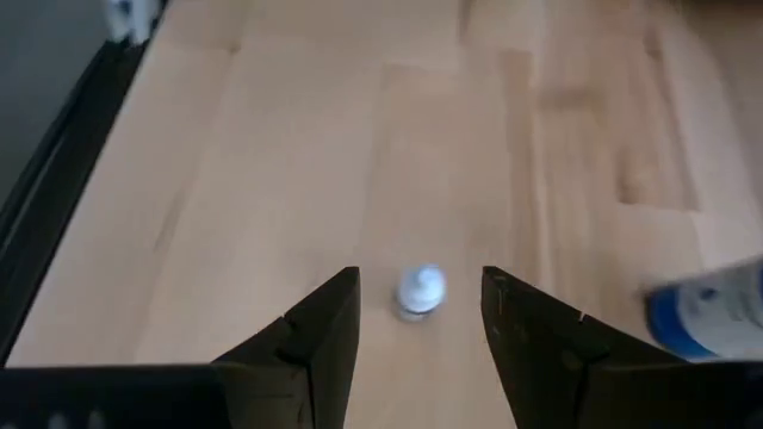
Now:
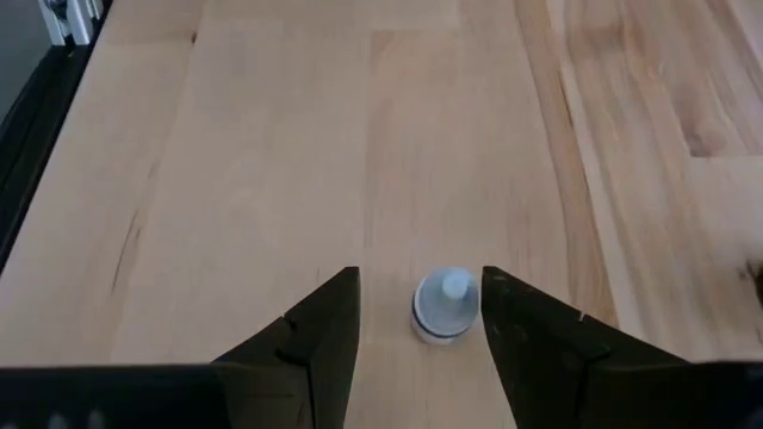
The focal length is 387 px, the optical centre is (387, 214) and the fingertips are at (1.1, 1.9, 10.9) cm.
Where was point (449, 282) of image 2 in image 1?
[423, 273]
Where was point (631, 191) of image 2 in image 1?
[568, 223]
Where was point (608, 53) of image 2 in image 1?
[571, 110]
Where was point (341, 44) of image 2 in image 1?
[360, 73]
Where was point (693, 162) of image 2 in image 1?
[618, 207]
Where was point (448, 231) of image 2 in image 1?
[427, 238]
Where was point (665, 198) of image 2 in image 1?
[593, 232]
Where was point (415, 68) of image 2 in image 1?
[418, 102]
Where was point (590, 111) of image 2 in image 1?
[549, 155]
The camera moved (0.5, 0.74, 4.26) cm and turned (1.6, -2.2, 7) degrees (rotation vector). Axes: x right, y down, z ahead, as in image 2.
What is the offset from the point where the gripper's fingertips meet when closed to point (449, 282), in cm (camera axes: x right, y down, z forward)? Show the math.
Match in image 1: (423, 273)
Lens distortion: small
Without the rotation = (423, 273) rotated by (-1.6, 2.2, -7) degrees = (446, 279)
Disparity in x = 446 - 449 = -3 px, too small to triangulate
Depth by eye ~ 10.1 cm
Right of the camera = (x - centre x) * depth / focal length = (449 - 387) * 10.1 / 387 = 1.6 cm
Down from the camera = (y - centre y) * depth / focal length = (282 - 214) * 10.1 / 387 = 1.8 cm
From the fingertips = (right, down, depth) - fingertips = (1.6, 1.8, 10.1) - (1.1, 1.9, 10.9) = (0.5, -0.1, -0.8) cm
Between the fingers? yes
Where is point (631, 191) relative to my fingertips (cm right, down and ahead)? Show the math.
Match in image 1: (568, 223)
Lens distortion: small
Without the rotation = (568, 223) rotated by (-1.6, 2.2, -7) degrees = (587, 211)
Disparity in x = 587 - 631 = -44 px
Pixels from centre = 587 - 387 = 200 px
Depth = (focal length * move right - pixels from centre * move ahead) / disparity = (387 * 0.5 - 200 * 4.26) / (-44) = (193.5 - 852) / (-44) = -658.5 / (-44) = 15.0 cm
Right of the camera = (x - centre x) * depth / focal length = (631 - 387) * 15.0 / 387 = 9.5 cm
Down from the camera = (y - centre y) * depth / focal length = (191 - 214) * 15.0 / 387 = -0.9 cm
From the fingertips = (right, down, depth) - fingertips = (9.5, -0.9, 15.0) - (1.1, 1.9, 10.9) = (8.4, -2.8, 4.1) cm
Between the fingers? no
